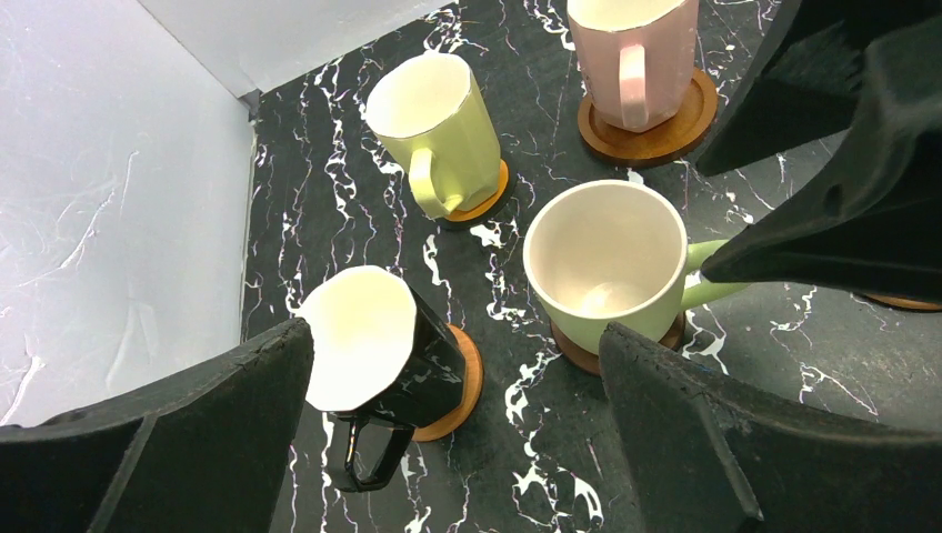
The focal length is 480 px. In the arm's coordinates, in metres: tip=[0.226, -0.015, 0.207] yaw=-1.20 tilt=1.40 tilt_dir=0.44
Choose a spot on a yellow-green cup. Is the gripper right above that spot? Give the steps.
Yellow-green cup: at (430, 124)
Going straight down, the gripper lands at: (562, 437)
Gap right in the image ≈ -0.056 m
Gap up in the image ≈ 0.198 m
Image right, in the arm's axes = (cos(yaw), sin(yaw)) = (cos(-1.20), sin(-1.20)) = (0.362, -0.932)
Image up, in the arm's axes = (-sin(yaw), cos(yaw)) = (0.932, 0.362)
Move = gap right × image right + gap up × image up = -0.056 × (0.362, -0.932) + 0.198 × (0.932, 0.362) = (0.164, 0.124) m
Goal = tip + move = (0.226, -0.015) + (0.164, 0.124) = (0.390, 0.109) m
Length of the move = √(0.164² + 0.124²) = 0.206 m
Lined up (within 0.02 m)? 0.206 ≥ 0.02, so no
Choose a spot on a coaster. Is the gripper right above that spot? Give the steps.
Coaster: at (649, 149)
Going straight down, the gripper lands at: (562, 437)
Gap right in the image ≈ 0.090 m
Gap up in the image ≈ 0.211 m
Image right, in the arm's axes = (cos(yaw), sin(yaw)) = (cos(-1.20), sin(-1.20)) = (0.362, -0.932)
Image up, in the arm's axes = (-sin(yaw), cos(yaw)) = (0.932, 0.362)
Move = gap right × image right + gap up × image up = 0.090 × (0.362, -0.932) + 0.211 × (0.932, 0.362) = (0.229, -0.007) m
Goal = tip + move = (0.226, -0.015) + (0.229, -0.007) = (0.455, -0.022) m
Length of the move = √(0.229² + (-0.007)²) = 0.229 m
Lined up (within 0.02 m)? 0.229 ≥ 0.02, so no
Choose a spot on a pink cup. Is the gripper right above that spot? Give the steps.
Pink cup: at (632, 33)
Going straight down, the gripper lands at: (562, 437)
Gap right in the image ≈ 0.084 m
Gap up in the image ≈ 0.214 m
Image right, in the arm's axes = (cos(yaw), sin(yaw)) = (cos(-1.20), sin(-1.20)) = (0.362, -0.932)
Image up, in the arm's axes = (-sin(yaw), cos(yaw)) = (0.932, 0.362)
Move = gap right × image right + gap up × image up = 0.084 × (0.362, -0.932) + 0.214 × (0.932, 0.362) = (0.230, -0.001) m
Goal = tip + move = (0.226, -0.015) + (0.230, -0.001) = (0.456, -0.016) m
Length of the move = √(0.230² + (-0.001)²) = 0.230 m
Lined up (within 0.02 m)? 0.230 ≥ 0.02, so no
